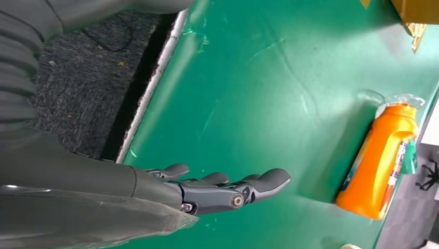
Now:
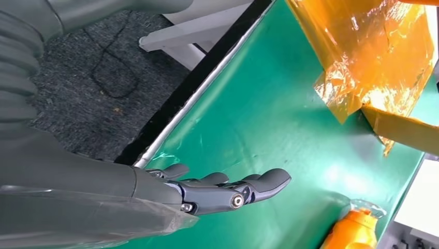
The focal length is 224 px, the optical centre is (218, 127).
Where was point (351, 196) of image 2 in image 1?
[385, 94]
